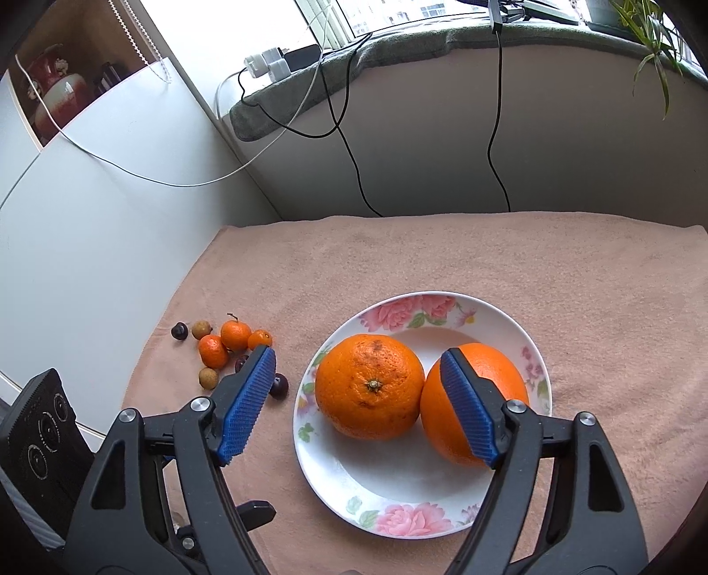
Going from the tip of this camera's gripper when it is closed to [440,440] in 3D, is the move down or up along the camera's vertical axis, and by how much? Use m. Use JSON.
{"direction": "down", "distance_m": 0.050}

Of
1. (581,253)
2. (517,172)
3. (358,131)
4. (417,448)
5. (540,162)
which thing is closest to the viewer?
(417,448)

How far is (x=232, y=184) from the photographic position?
52.3cm

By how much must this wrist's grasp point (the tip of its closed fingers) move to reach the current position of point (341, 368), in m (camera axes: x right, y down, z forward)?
(-0.009, 0.018, 0.029)

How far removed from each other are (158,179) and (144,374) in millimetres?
342

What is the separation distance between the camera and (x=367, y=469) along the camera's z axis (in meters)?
0.16

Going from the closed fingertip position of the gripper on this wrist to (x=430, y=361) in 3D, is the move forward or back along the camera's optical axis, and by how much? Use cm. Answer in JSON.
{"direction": "forward", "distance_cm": 6.8}

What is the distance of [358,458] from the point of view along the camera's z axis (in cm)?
16.5

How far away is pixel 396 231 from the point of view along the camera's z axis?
1.003ft

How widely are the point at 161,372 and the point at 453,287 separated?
0.42 meters

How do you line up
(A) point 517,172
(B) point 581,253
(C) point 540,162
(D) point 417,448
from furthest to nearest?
(A) point 517,172 → (C) point 540,162 → (B) point 581,253 → (D) point 417,448

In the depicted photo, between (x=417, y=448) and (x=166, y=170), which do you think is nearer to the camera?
(x=417, y=448)

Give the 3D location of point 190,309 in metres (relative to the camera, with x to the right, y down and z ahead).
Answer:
(-0.270, 0.049, 0.387)

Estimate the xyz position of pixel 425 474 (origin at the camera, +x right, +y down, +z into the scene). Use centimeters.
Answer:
(4.7, 13.3, 14.6)

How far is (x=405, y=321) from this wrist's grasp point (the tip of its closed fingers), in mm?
91

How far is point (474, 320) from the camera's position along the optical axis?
18.4cm

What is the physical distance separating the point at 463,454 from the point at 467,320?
100mm

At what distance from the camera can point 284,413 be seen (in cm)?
22.2

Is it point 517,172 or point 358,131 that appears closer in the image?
point 517,172

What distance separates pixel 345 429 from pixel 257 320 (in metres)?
0.20

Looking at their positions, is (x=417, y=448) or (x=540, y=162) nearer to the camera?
(x=417, y=448)

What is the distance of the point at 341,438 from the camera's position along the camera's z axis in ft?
0.58

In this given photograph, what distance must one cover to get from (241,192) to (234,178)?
0.122 feet

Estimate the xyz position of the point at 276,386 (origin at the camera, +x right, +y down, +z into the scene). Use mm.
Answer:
(-72, 98, 227)

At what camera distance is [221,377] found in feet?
0.91

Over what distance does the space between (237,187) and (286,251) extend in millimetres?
288

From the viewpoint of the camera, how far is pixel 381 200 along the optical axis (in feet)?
1.56
